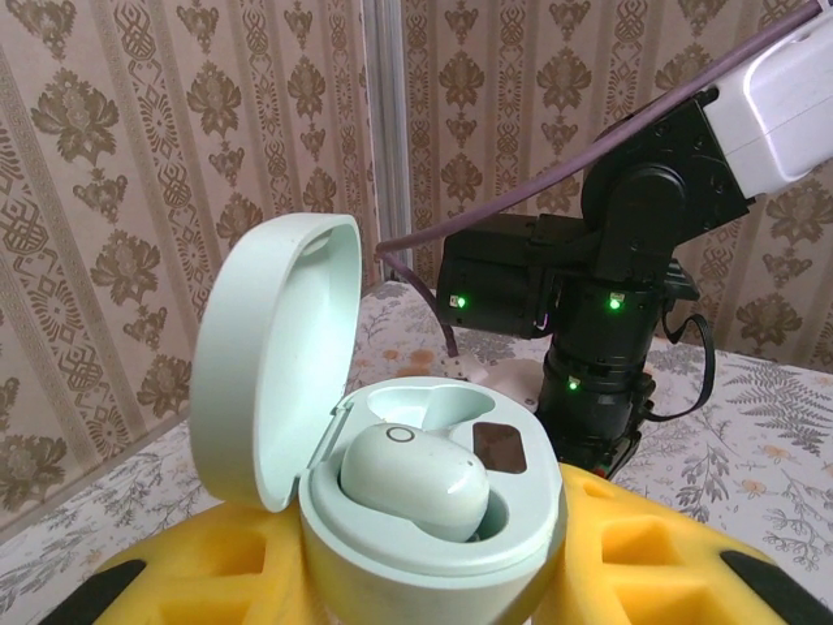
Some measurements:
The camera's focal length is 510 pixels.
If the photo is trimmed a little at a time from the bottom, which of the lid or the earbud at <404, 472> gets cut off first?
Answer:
the earbud
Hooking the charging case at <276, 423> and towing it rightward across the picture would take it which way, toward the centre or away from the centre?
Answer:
toward the centre
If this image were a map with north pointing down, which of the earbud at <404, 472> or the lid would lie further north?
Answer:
the earbud
